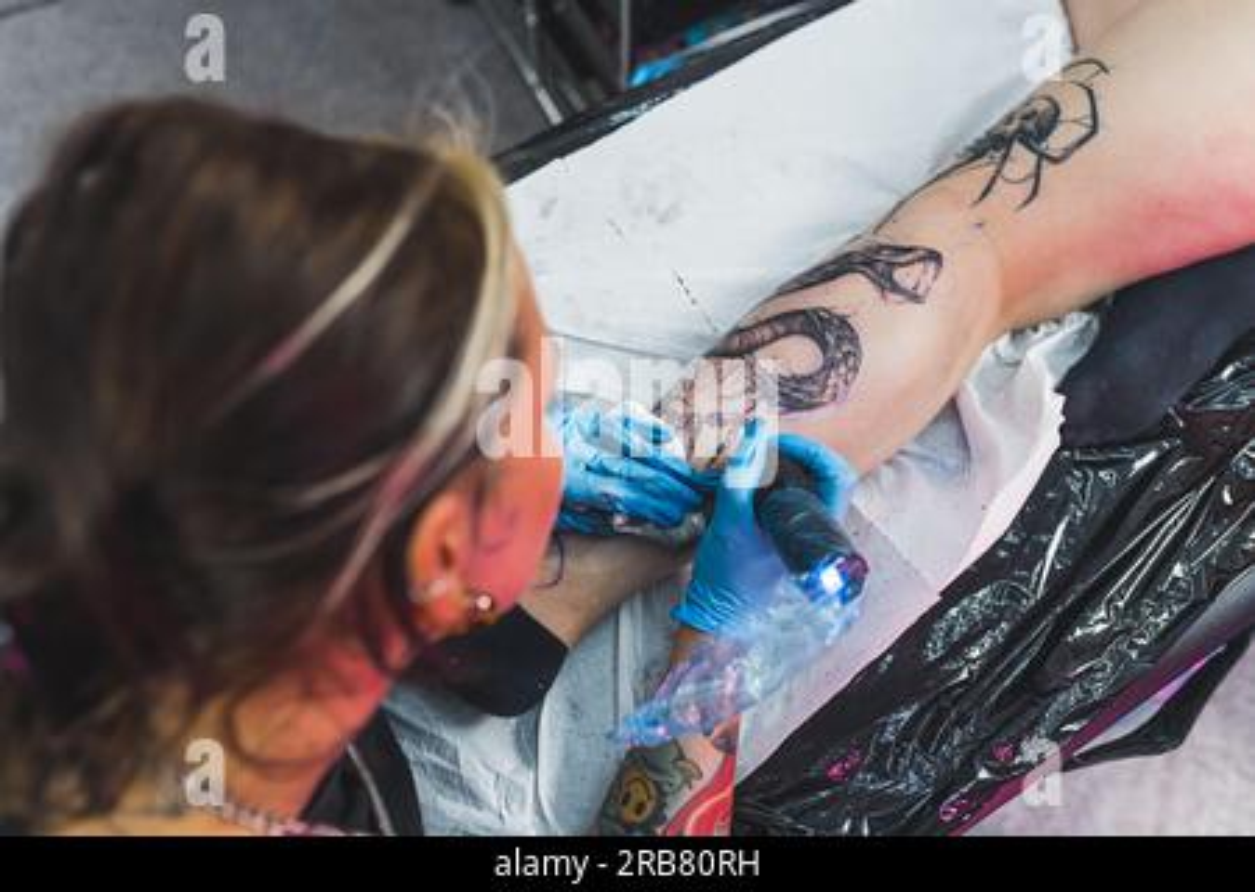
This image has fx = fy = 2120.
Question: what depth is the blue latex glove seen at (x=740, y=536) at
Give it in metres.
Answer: 1.25 m

